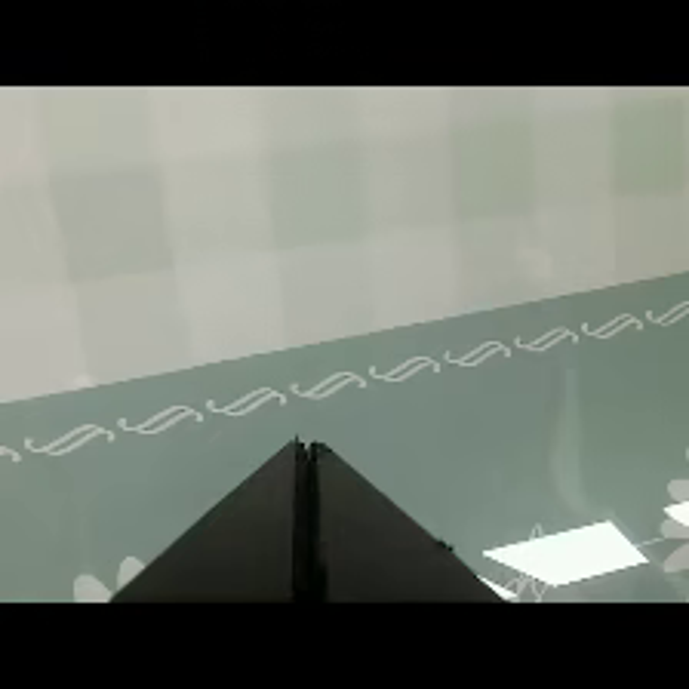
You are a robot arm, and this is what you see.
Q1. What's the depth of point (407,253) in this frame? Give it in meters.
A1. 0.310 metres

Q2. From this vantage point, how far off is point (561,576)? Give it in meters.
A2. 0.366 metres

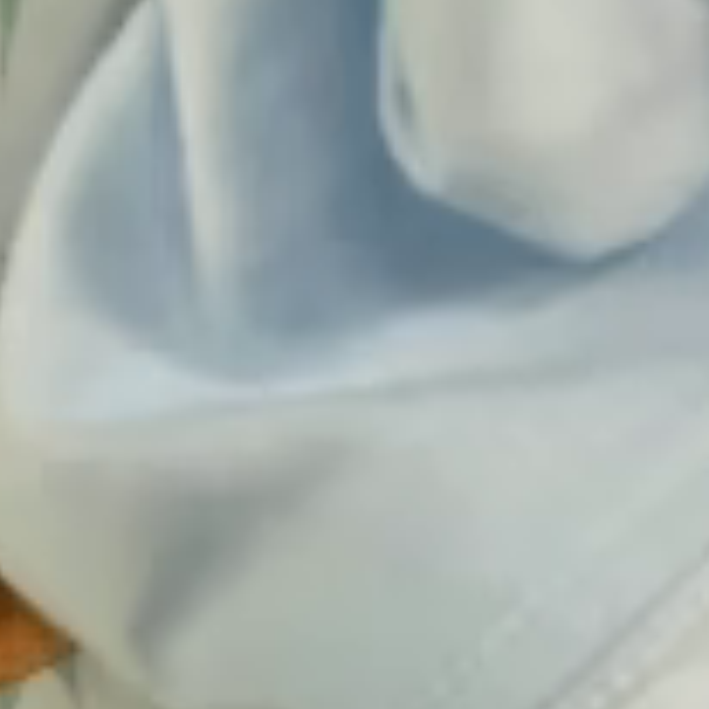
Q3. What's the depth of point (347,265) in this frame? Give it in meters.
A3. 0.142 metres

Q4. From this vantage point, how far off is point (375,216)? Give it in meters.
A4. 0.143 metres

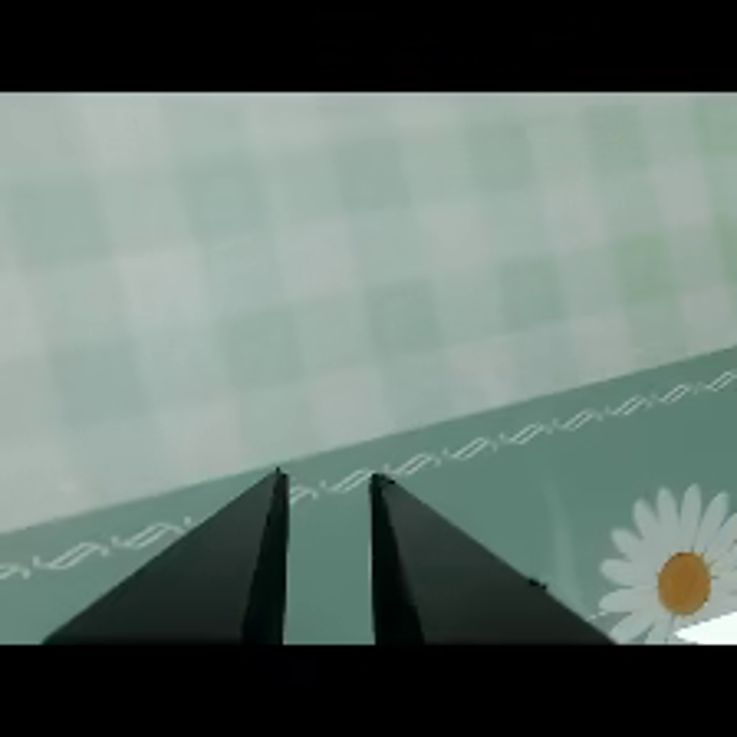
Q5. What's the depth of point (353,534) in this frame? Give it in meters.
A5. 0.406 metres

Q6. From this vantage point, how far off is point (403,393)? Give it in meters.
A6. 0.417 metres

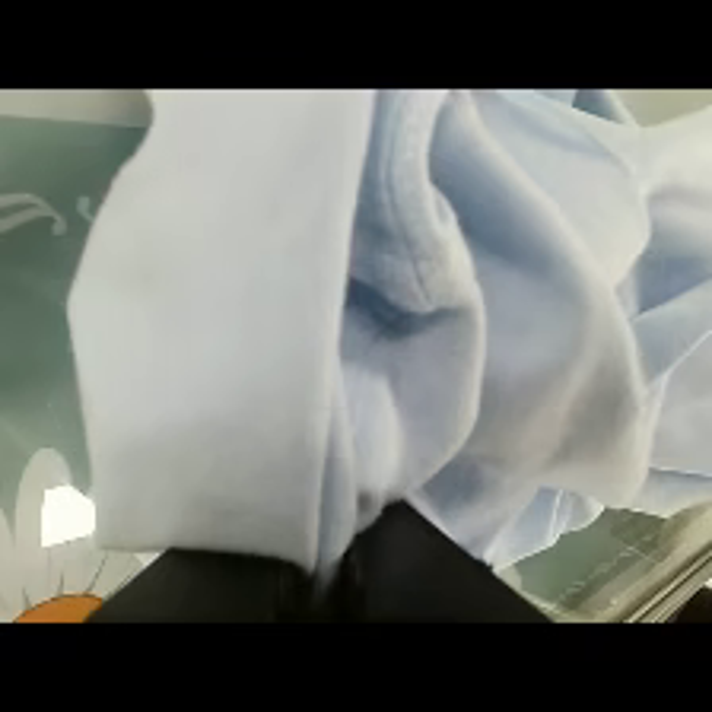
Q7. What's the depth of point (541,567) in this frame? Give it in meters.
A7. 0.406 metres

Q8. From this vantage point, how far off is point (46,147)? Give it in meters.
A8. 0.156 metres

